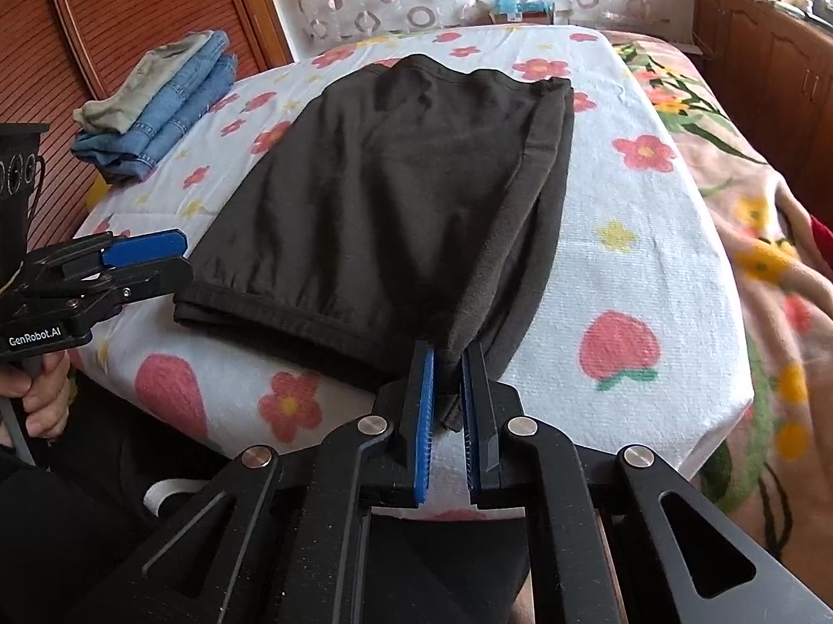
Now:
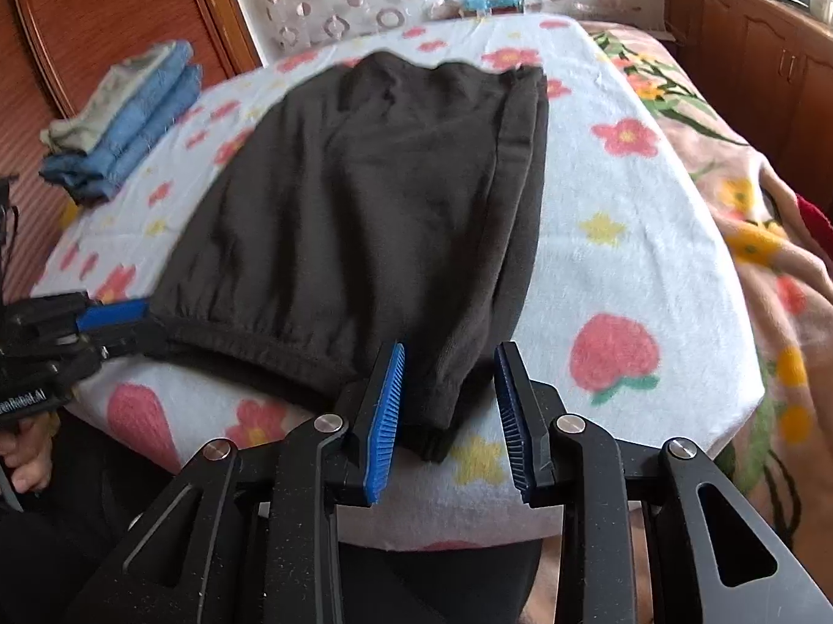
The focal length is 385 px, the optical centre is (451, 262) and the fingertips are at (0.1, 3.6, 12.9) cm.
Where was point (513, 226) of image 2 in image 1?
[536, 228]
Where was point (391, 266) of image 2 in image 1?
[424, 257]
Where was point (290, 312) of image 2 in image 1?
[330, 291]
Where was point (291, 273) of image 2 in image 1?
[331, 257]
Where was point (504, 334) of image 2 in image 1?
[523, 323]
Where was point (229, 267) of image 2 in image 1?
[269, 247]
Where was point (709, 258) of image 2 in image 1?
[711, 269]
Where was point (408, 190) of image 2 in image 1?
[442, 190]
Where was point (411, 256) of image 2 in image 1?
[442, 250]
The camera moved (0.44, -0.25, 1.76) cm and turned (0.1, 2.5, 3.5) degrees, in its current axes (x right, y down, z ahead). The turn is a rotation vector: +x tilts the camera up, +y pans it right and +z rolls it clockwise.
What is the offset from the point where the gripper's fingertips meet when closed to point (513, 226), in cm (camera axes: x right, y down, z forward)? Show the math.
Same point in image 1: (536, 228)
Lens distortion: small
Without the rotation = (536, 228) rotated by (-0.1, -2.5, -3.5) degrees = (516, 224)
Parallax in x = 516 - 513 = 3 px, too small to triangulate
Estimated depth ≈ 15.4 cm
Right of the camera = (x - centre x) · depth / focal length = (513 - 451) · 15.4 / 385 = 2.5 cm
Down from the camera = (y - centre y) · depth / focal length = (226 - 262) · 15.4 / 385 = -1.4 cm
From the fingertips = (right, down, depth) - fingertips = (2.5, -1.4, 15.4) - (0.1, 3.6, 12.9) = (2.4, -5.0, 2.5) cm
Would closing now pinch that exact spot? no
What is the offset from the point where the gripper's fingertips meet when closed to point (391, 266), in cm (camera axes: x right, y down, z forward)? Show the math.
Same point in image 1: (424, 257)
Lens distortion: small
Without the rotation = (424, 257) rotated by (-0.1, -2.5, -3.5) degrees = (407, 260)
Parallax in x = 407 - 391 = 16 px
Pixels from centre = 407 - 451 = -44 px
Depth = (focal length · move right - pixels from centre · move ahead) / parallax = (385 · 0.44 - (-44) · 1.76) / 16 = (169.4 - (-77.44)) / 16 = 246.84 / 16 = 15.4 cm
Right of the camera = (x - centre x) · depth / focal length = (391 - 451) · 15.4 / 385 = -2.4 cm
Down from the camera = (y - centre y) · depth / focal length = (266 - 262) · 15.4 / 385 = 0.2 cm
From the fingertips = (right, down, depth) - fingertips = (-2.4, 0.2, 15.4) - (0.1, 3.6, 12.9) = (-2.5, -3.4, 2.5) cm
Would closing now pinch that exact spot? no
